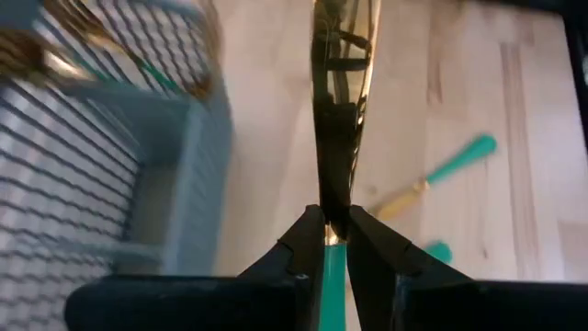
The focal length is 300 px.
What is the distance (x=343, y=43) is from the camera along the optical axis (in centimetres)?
9.7

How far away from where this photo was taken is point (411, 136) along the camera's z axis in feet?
1.067

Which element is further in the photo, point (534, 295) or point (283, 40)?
point (283, 40)

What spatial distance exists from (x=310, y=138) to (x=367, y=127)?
0.213 ft

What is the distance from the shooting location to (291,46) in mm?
361

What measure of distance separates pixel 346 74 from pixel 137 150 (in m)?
0.230

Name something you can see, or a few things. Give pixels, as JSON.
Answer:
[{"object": "teal handle", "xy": [333, 285]}]

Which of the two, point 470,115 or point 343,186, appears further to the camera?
point 470,115

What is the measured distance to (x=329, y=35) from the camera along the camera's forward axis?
0.097 m

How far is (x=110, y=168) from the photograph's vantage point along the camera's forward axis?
0.234 meters

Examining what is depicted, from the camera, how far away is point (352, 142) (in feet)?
0.340

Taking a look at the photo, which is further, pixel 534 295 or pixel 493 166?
pixel 493 166

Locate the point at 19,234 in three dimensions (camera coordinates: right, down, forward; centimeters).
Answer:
(-14.3, 3.4, 15.2)

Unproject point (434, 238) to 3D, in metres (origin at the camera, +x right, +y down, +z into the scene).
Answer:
(0.132, 0.067, 0.284)

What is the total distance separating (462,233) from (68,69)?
33.7 cm

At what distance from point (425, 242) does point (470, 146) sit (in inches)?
4.90

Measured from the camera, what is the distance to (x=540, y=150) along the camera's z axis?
33.0 cm

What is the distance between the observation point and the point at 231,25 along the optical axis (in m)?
0.367
